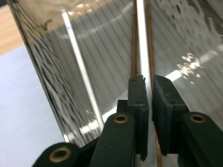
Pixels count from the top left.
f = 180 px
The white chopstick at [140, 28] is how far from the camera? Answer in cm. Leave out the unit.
22.1
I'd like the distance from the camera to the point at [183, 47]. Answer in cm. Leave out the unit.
21.0
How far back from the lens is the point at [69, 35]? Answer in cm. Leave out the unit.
23.9
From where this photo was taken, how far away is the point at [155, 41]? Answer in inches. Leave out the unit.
8.6
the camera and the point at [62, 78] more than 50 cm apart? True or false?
false
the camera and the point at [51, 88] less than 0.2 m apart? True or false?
true
